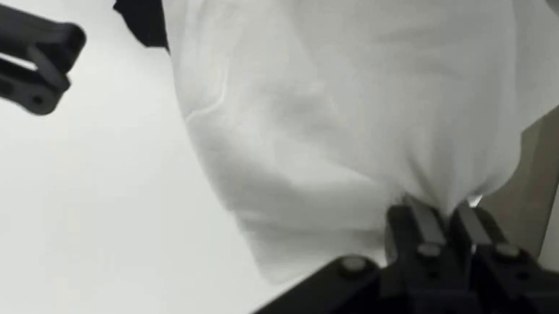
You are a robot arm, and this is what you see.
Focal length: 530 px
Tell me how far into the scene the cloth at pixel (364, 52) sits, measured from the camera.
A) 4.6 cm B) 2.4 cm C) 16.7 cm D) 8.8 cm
C
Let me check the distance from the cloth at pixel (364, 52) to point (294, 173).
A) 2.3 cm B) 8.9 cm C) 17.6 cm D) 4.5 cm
D
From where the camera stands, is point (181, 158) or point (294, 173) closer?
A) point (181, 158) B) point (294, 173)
B
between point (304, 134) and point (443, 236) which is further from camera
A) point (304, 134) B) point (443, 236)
A
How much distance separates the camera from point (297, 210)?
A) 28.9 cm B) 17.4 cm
B
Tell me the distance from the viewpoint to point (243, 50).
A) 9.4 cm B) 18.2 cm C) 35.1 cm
B
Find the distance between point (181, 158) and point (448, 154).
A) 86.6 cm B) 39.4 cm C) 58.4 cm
C
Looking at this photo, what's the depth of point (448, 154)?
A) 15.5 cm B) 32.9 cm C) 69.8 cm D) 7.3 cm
A
